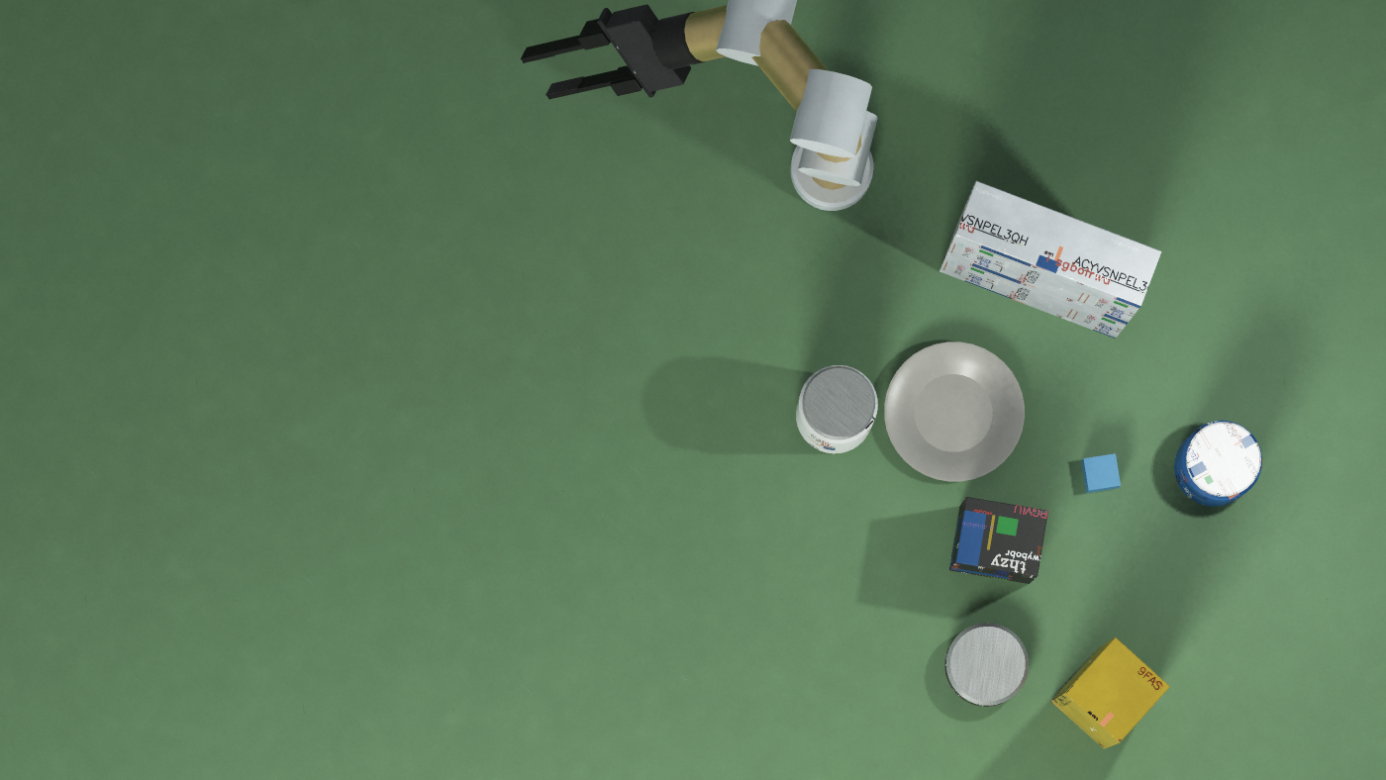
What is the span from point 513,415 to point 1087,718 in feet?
2.23

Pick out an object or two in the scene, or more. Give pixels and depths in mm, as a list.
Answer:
- can (986, 664): 5450 mm

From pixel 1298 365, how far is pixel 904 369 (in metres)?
0.41

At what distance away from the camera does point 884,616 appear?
548.9cm

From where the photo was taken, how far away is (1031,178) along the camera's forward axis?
5537 millimetres

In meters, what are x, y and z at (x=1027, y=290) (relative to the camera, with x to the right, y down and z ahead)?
(0.341, -0.101, 5.420)

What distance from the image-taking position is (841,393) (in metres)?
5.37

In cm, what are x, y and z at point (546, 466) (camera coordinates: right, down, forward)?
(-15.1, 7.9, 550.2)

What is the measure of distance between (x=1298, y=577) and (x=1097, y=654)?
0.27 meters

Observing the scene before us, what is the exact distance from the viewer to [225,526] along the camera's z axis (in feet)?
18.02

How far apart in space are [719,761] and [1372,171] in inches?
36.09

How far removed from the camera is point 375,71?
218.22 inches

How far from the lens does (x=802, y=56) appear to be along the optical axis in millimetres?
5175

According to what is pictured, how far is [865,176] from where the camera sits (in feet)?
18.05

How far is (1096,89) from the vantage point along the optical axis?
554.7cm
